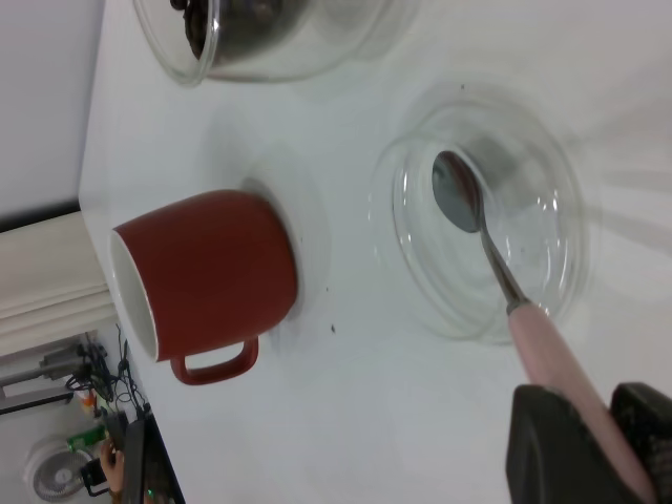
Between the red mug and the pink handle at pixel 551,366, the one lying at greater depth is the red mug.
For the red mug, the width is 11 centimeters.
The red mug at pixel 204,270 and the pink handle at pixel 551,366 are 24 centimeters apart.
